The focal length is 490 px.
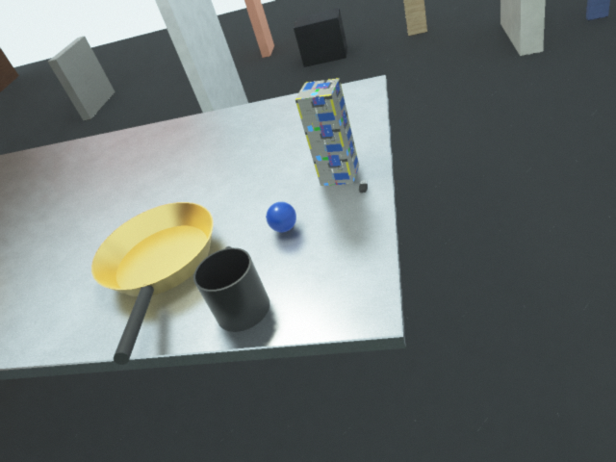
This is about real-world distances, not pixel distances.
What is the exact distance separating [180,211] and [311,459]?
726 mm

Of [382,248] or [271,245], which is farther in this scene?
[271,245]

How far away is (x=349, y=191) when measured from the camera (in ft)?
3.153

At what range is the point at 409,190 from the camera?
2004 mm

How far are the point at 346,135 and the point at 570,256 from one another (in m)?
0.996

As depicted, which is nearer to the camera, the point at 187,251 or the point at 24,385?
the point at 187,251

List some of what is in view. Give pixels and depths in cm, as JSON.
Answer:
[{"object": "ball", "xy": [281, 217], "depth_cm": 87.7}, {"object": "box", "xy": [328, 131], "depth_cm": 90.8}, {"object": "mug", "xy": [236, 298], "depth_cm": 71.4}, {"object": "pan", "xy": [152, 259], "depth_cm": 95.0}]

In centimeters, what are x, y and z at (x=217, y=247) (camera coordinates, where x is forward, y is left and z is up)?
(93.2, 17.2, -3.2)

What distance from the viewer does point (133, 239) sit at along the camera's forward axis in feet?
3.287

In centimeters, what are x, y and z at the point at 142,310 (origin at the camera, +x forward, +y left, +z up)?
(77.3, 26.0, -12.5)

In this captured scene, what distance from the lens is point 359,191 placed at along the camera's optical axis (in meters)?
0.944

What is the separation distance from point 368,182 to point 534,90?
1767mm

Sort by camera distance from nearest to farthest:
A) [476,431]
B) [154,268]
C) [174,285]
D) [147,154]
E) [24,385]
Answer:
[174,285]
[154,268]
[476,431]
[147,154]
[24,385]

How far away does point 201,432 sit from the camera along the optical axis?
139.9cm

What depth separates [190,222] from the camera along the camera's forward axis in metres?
1.002

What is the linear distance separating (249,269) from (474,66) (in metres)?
2.404

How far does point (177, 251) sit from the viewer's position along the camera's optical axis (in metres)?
0.948

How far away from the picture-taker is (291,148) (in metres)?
1.150
